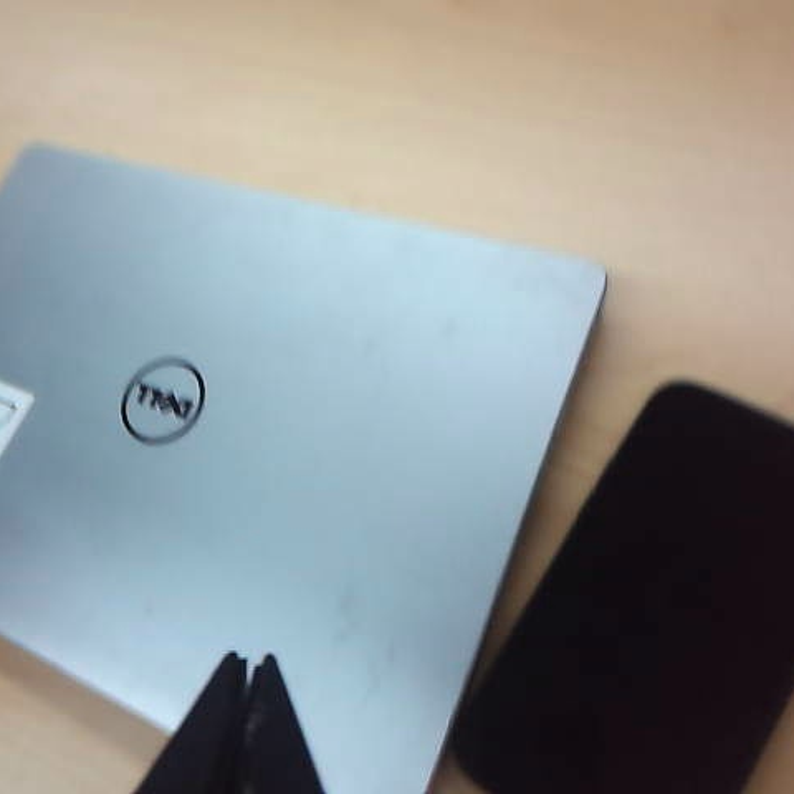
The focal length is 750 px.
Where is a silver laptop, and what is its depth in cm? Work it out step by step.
Position in the image: (187, 420)
Edge pixels: (98, 690), (278, 196)
Size in pixels = √((278 - 98)² + (690 - 196)²) = 526 px
Physical size ≈ 22.9 cm
Distance = focal length · physical size / size in pixels = 750 · 22.9 / 526 = 32.7 cm
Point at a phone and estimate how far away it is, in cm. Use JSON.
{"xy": [650, 662], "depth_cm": 24.9}
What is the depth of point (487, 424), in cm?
29.0
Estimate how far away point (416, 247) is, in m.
0.330
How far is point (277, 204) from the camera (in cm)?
36.0
